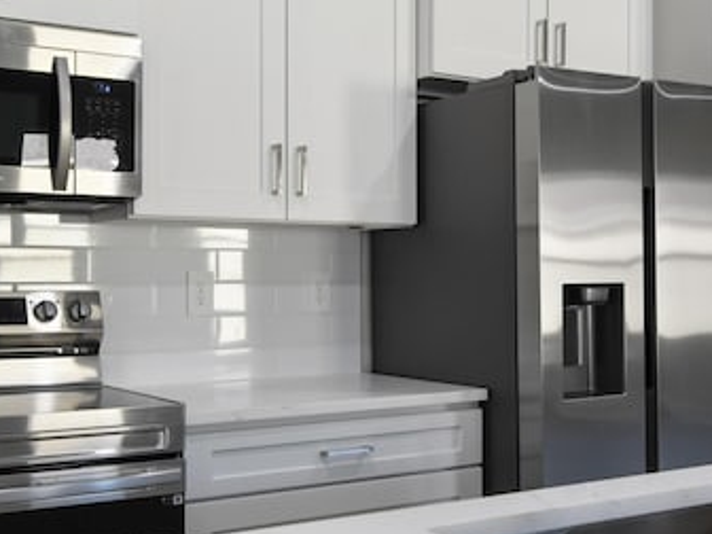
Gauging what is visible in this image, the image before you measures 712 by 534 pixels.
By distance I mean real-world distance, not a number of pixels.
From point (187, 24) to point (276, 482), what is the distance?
3.74 feet

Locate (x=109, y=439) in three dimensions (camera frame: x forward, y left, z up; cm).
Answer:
(240, 51, -36)

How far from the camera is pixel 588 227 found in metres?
2.93

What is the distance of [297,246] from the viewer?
3366 mm

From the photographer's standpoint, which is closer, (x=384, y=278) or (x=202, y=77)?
(x=202, y=77)

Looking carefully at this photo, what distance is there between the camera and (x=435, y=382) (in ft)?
10.3

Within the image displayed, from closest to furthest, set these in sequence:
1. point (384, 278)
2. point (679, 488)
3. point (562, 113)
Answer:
point (679, 488) < point (562, 113) < point (384, 278)

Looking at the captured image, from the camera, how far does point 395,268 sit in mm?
3354

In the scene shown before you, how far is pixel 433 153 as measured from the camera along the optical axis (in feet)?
10.5

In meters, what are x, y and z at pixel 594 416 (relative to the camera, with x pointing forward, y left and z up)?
(2.95, -0.61, -0.38)

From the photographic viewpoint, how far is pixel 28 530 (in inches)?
90.2

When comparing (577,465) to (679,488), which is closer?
(679,488)

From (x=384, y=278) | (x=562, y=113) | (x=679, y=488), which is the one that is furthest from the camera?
(x=384, y=278)

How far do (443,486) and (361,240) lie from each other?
88 centimetres

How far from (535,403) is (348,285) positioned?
809 mm

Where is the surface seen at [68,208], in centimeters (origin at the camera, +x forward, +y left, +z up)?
(290, 72, 15)

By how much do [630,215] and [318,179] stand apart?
2.72ft

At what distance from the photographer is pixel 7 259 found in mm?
2877

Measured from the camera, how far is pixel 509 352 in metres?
2.89

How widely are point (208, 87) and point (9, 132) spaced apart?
0.53 metres

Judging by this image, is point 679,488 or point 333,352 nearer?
point 679,488

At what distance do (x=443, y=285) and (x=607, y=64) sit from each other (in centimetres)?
96

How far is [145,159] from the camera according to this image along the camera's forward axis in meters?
2.80
